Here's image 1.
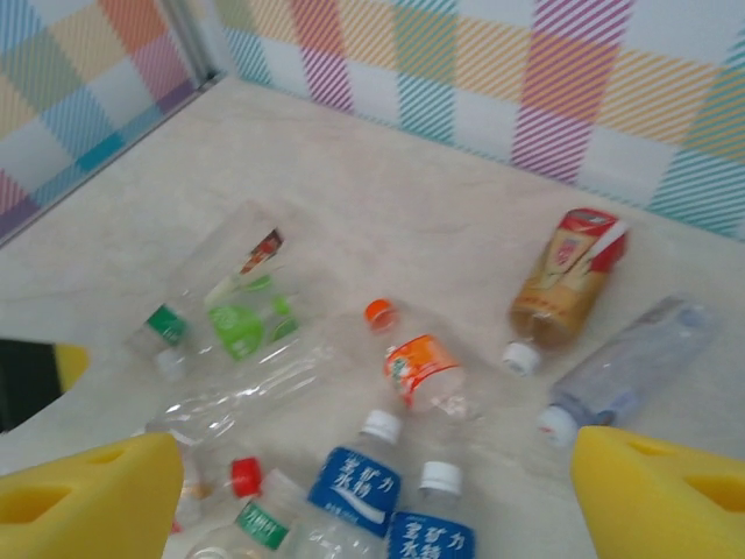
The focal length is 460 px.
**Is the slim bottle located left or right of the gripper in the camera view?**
right

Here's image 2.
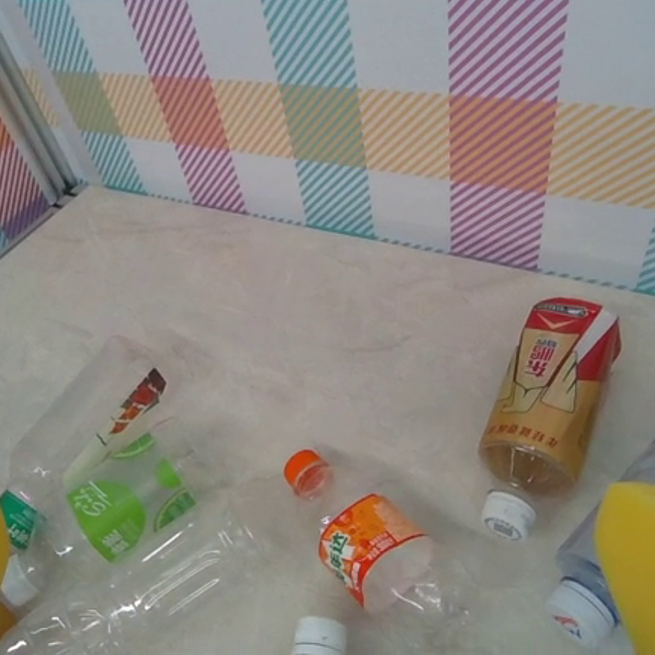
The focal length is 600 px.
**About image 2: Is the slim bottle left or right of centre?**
right

